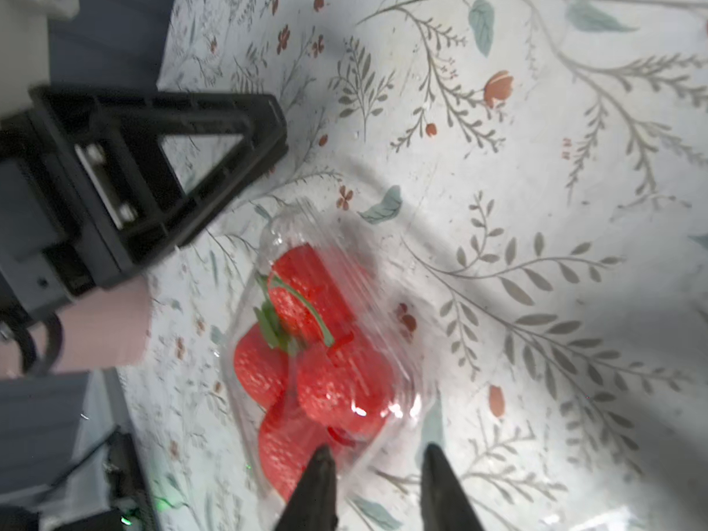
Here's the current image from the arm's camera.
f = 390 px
Is the glossy red strawberry near (x=257, y=362) right of the gripper or left of it? Left
The glossy red strawberry near (x=257, y=362) is how far from the camera? 17.0 centimeters
